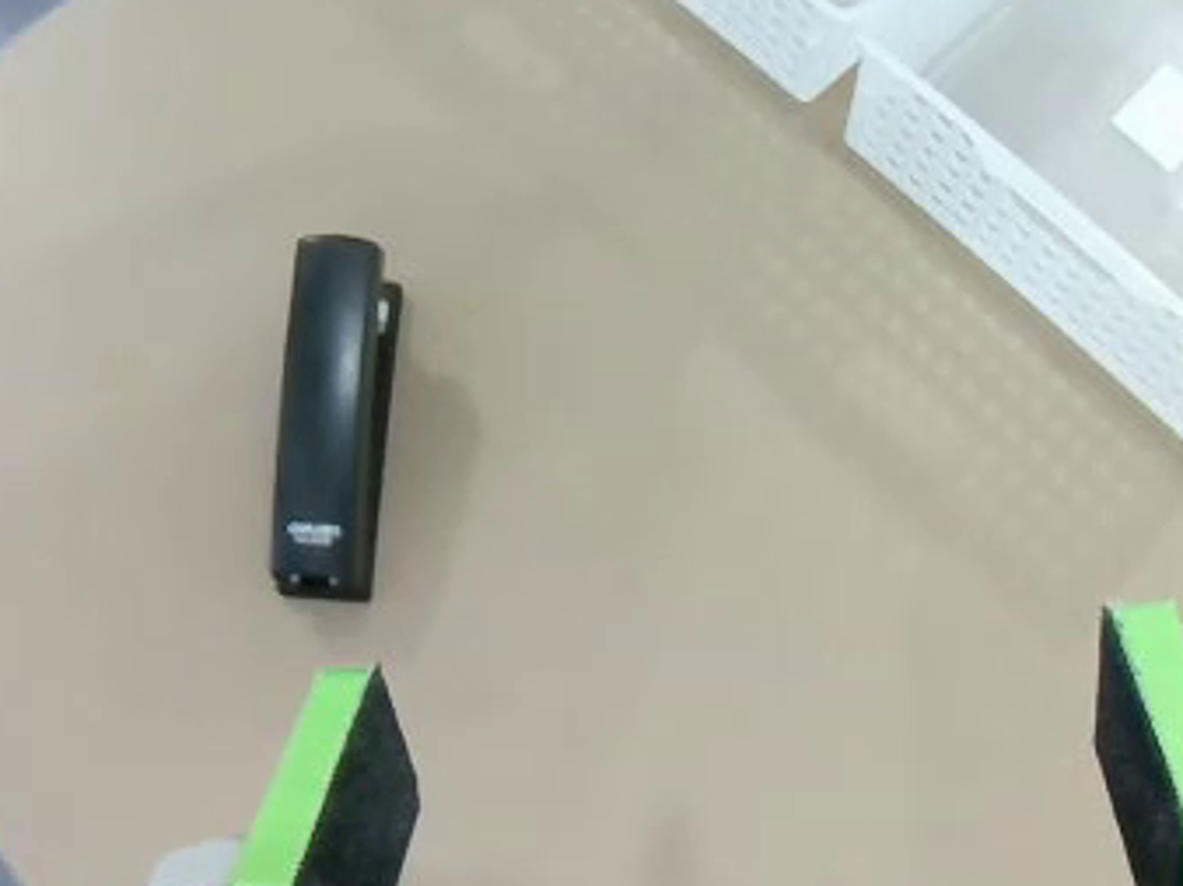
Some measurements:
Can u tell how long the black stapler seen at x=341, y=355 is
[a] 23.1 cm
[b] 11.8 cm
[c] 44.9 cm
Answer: [b]
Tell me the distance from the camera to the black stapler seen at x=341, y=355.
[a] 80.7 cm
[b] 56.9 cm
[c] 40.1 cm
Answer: [c]
